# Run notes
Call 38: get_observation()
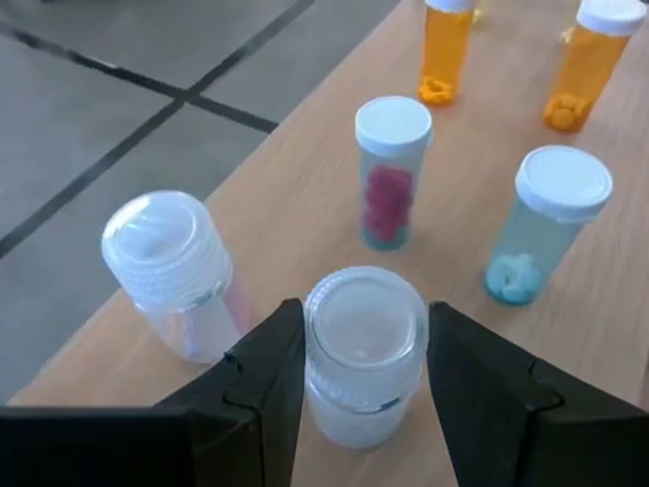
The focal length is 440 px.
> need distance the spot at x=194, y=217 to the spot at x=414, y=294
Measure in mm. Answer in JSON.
{"value_mm": 68}
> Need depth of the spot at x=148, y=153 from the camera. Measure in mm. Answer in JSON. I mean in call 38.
{"value_mm": 1691}
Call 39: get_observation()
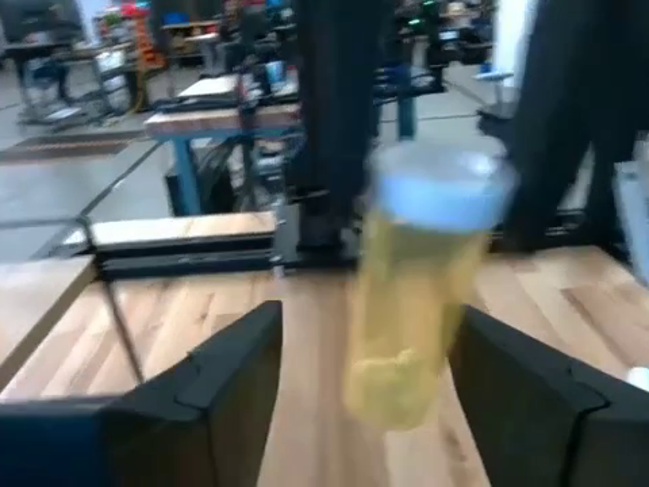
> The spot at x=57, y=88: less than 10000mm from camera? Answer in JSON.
{"value": true}
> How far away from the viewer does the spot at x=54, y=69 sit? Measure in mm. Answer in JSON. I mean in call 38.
{"value_mm": 2110}
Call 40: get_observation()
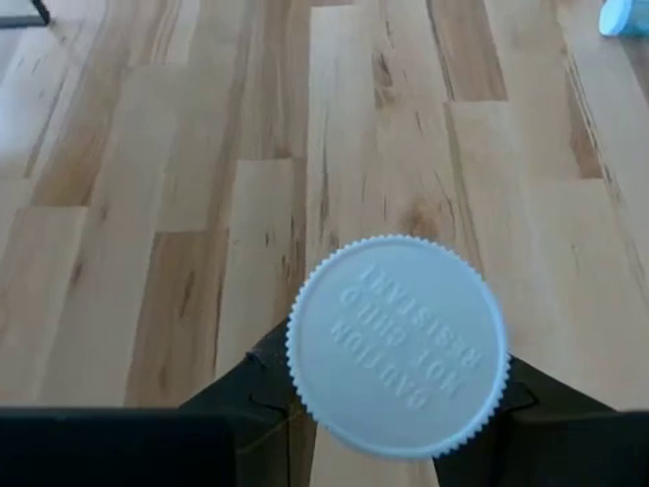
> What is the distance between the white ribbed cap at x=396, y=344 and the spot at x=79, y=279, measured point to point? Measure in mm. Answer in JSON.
{"value_mm": 236}
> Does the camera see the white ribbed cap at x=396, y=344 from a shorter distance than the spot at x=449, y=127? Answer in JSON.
{"value": true}
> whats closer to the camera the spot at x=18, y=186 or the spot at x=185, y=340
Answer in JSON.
{"value": "spot at x=185, y=340"}
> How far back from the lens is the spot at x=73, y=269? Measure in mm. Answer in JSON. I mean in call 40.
{"value_mm": 248}
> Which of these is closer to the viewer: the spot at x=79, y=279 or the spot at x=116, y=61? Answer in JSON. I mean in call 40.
{"value": "spot at x=79, y=279"}
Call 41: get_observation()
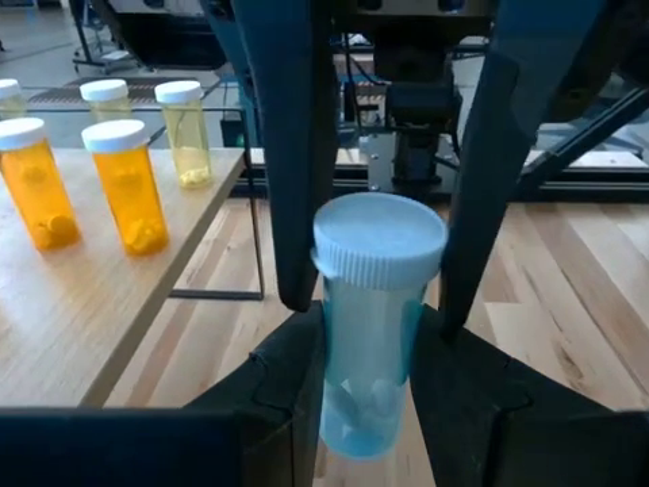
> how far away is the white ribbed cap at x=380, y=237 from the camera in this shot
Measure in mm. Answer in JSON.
{"value_mm": 84}
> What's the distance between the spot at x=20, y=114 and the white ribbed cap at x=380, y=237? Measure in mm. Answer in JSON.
{"value_mm": 303}
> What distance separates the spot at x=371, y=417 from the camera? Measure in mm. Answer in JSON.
{"value_mm": 99}
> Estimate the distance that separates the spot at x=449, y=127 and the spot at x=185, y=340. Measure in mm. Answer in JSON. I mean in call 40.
{"value_mm": 202}
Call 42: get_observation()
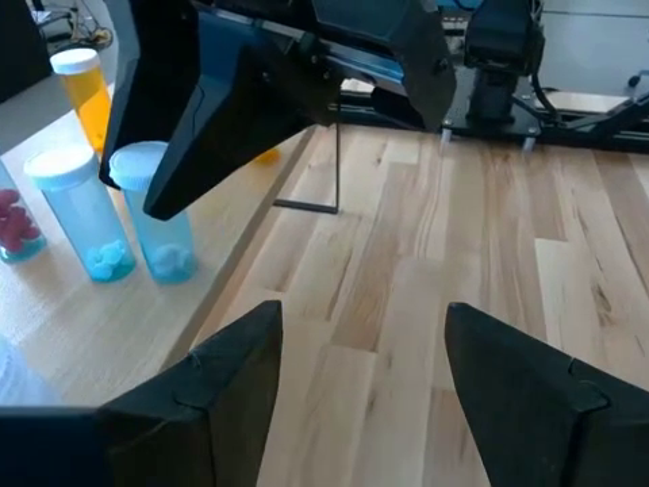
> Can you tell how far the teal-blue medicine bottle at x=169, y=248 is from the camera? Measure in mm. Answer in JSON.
{"value_mm": 200}
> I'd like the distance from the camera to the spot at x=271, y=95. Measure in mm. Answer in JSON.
{"value_mm": 183}
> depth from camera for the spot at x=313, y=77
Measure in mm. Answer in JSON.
{"value_mm": 192}
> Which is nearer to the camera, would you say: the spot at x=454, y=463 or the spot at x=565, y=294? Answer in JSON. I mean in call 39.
{"value": "spot at x=454, y=463"}
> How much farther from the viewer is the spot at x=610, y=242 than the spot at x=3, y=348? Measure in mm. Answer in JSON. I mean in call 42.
{"value_mm": 318}
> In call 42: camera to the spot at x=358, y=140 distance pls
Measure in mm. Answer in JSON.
{"value_mm": 603}
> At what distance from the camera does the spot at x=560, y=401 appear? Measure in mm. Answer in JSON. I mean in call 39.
{"value_mm": 63}
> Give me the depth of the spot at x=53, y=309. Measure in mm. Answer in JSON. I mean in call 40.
{"value_mm": 238}
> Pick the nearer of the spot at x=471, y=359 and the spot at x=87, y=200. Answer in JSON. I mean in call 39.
{"value": "spot at x=471, y=359"}
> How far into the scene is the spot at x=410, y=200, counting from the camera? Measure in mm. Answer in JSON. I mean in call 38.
{"value_mm": 173}
